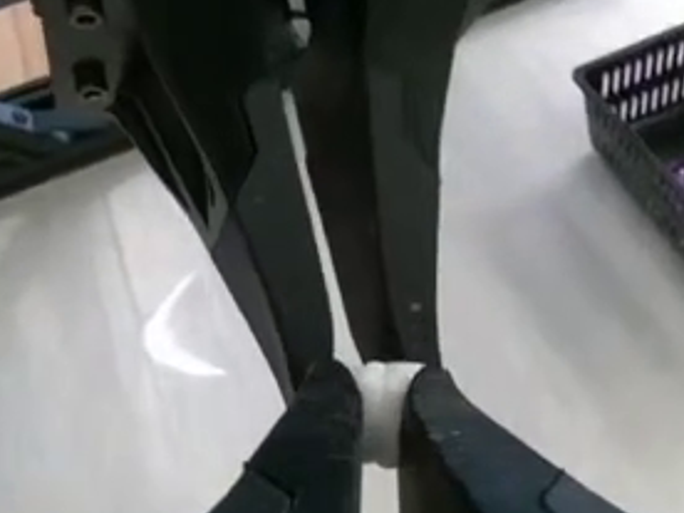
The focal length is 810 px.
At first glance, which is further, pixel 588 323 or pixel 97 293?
pixel 97 293

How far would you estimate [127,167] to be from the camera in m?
0.490

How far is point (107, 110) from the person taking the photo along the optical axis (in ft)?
0.463

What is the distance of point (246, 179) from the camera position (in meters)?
0.112

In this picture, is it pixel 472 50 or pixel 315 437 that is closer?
pixel 315 437

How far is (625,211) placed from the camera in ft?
1.438

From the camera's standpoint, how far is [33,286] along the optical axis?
44.6 cm

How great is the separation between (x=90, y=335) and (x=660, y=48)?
0.341 metres

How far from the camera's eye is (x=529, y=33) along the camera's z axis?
524 millimetres

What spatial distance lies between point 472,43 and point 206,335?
0.257 meters

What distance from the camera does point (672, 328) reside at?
1.306 feet

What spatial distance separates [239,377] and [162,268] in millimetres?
84

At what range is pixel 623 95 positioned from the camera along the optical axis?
0.448m

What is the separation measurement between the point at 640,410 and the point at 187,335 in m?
0.227

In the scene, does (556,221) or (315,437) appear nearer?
(315,437)

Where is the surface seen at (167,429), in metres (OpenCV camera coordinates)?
(-0.086, 0.085, 0.390)

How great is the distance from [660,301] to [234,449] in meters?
0.224

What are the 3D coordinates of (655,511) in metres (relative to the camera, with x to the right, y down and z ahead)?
(0.136, 0.111, 0.349)

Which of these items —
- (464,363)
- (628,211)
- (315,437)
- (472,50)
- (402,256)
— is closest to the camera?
(315,437)

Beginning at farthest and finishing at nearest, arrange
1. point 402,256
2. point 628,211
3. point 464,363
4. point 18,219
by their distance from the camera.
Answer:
point 18,219, point 628,211, point 464,363, point 402,256

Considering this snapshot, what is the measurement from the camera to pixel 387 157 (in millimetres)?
118

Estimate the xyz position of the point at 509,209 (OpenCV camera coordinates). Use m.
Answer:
(0.092, -0.026, 0.447)

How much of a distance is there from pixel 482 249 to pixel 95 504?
23.4cm
